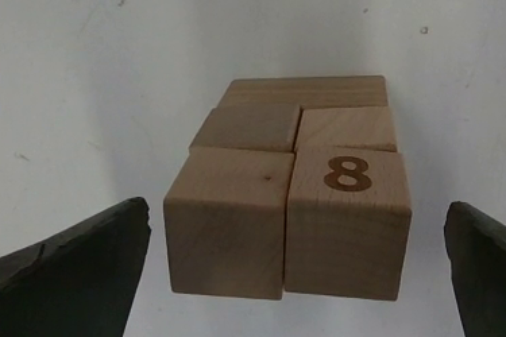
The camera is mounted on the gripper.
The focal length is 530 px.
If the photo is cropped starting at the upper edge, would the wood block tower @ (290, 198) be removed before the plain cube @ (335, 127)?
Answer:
no
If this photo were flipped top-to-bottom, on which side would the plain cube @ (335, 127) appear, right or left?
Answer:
right
